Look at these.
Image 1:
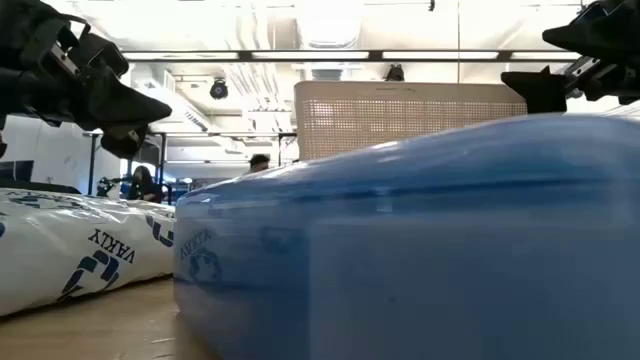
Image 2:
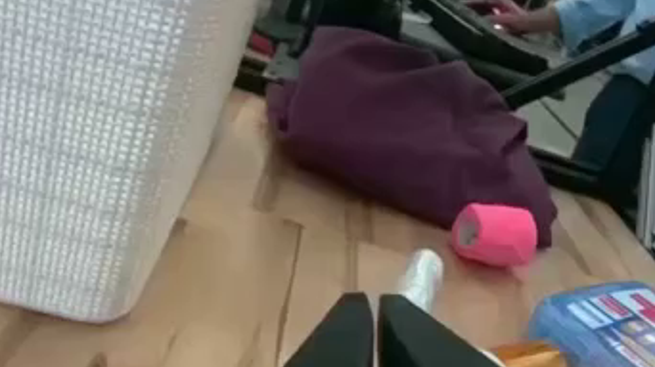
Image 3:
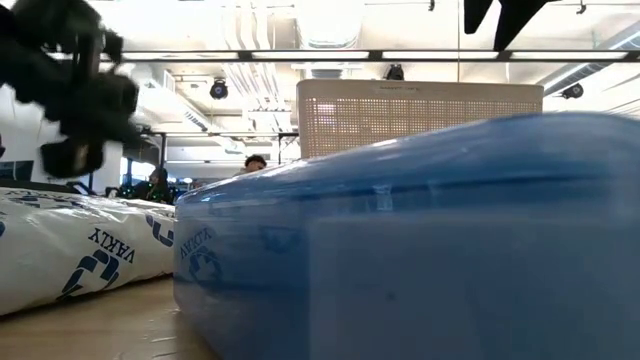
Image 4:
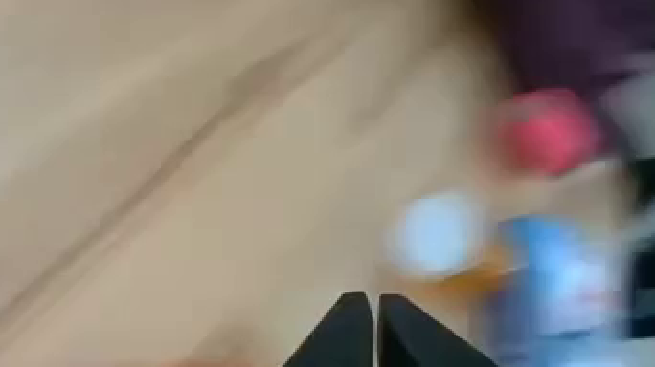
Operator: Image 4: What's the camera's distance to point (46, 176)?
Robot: Around 180 millimeters
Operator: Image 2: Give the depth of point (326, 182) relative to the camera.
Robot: Around 534 millimeters
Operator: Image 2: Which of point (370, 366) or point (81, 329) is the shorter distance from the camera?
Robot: Point (370, 366)
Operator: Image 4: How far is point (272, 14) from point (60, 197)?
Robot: Around 126 millimeters
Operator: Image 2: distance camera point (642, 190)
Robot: Around 736 millimeters
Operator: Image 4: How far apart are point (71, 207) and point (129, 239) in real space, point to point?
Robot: Around 20 millimeters
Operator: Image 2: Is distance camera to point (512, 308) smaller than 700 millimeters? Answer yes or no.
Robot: Yes
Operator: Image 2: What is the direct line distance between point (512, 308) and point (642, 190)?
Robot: Around 382 millimeters
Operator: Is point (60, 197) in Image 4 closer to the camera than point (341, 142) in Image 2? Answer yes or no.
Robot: Yes
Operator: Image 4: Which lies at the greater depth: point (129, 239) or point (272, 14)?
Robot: Point (272, 14)
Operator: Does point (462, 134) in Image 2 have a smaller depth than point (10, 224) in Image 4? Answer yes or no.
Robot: No
